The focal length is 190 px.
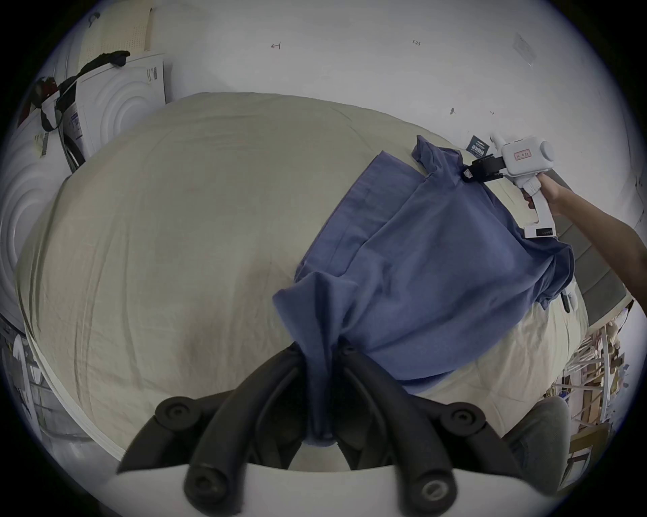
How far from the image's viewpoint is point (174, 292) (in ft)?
0.404

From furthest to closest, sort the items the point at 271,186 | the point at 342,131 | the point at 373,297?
the point at 342,131 > the point at 271,186 > the point at 373,297

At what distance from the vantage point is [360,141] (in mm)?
353

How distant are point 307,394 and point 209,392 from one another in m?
0.071

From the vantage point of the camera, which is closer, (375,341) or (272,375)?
(272,375)

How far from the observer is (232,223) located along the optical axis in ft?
0.561

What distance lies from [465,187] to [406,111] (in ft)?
2.552

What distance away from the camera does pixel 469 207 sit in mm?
261

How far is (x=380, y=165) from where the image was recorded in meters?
0.278

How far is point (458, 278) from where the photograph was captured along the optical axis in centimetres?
17.9

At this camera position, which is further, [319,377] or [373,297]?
[373,297]

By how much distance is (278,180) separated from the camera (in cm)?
21.9

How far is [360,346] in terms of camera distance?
127mm

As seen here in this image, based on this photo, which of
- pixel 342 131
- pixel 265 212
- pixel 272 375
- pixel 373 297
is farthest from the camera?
pixel 342 131

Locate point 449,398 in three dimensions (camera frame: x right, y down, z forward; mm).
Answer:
(106, 118, 110)

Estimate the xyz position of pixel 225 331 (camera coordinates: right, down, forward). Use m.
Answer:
(-0.070, 0.052, 0.118)

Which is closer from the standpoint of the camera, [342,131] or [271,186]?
[271,186]

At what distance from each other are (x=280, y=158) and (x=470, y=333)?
320mm

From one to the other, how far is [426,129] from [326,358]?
43.25 inches

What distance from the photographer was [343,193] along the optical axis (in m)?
0.227

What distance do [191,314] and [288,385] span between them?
0.099m

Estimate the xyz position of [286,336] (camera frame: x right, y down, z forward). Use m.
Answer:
(-0.026, 0.054, 0.126)

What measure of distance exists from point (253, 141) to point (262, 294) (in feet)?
0.903
